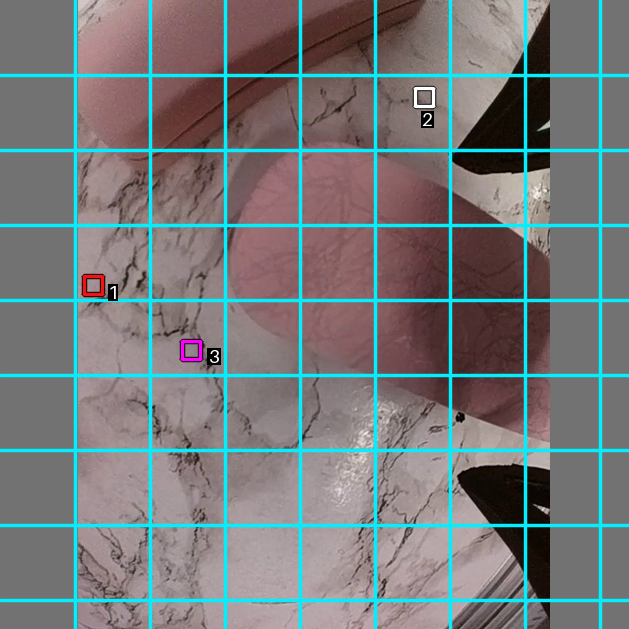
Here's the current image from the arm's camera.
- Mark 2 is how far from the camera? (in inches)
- Roughly 4.7 inches.
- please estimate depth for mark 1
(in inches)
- 4.5 inches from the camera.
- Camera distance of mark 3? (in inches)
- 4.7 inches from the camera.
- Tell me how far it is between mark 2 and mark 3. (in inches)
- That's roughly 5.6 inches.
